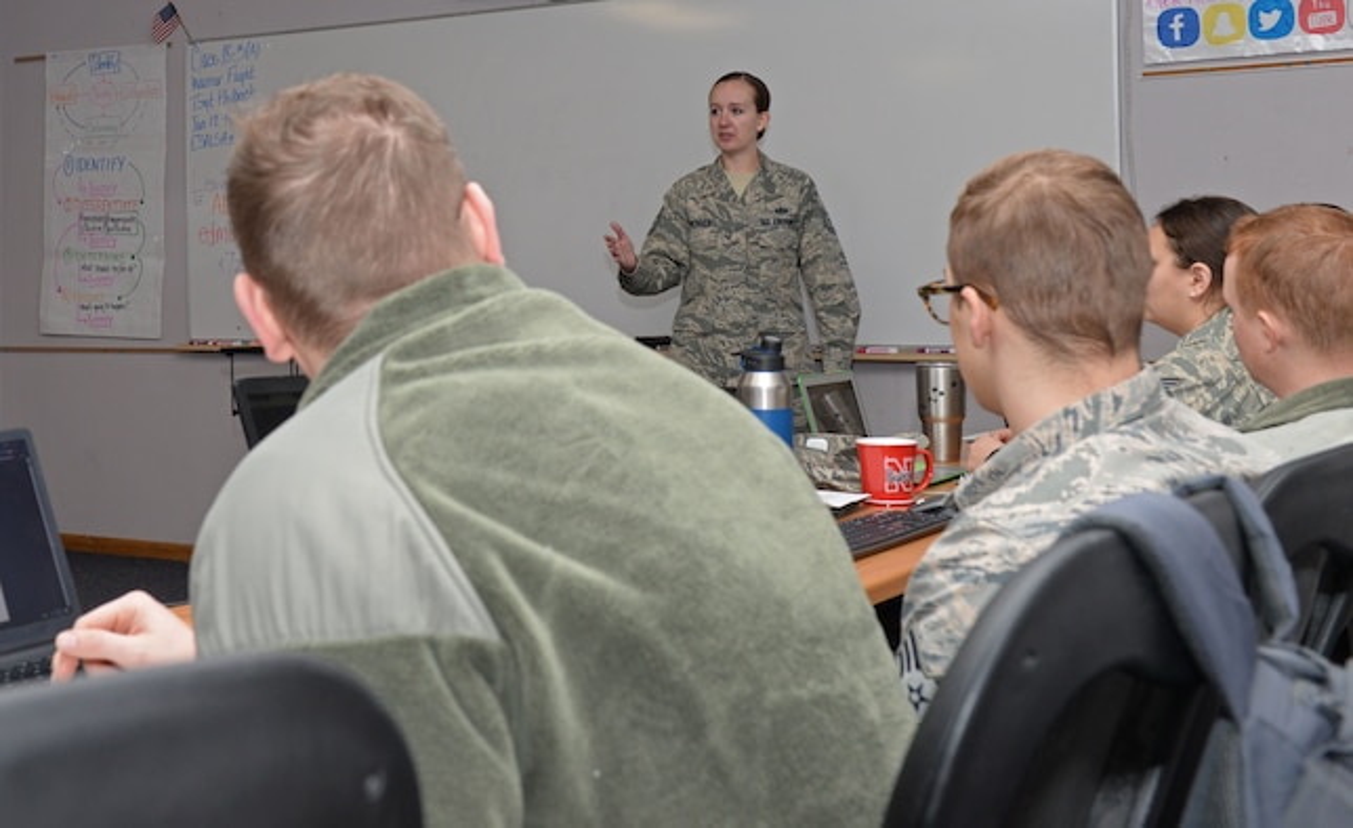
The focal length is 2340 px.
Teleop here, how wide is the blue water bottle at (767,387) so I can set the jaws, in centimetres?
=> 8.7 cm
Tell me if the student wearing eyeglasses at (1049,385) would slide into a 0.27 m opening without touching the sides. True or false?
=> false
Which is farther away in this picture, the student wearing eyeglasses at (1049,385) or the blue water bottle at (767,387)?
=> the blue water bottle
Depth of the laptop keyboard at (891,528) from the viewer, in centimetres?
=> 354.8 cm
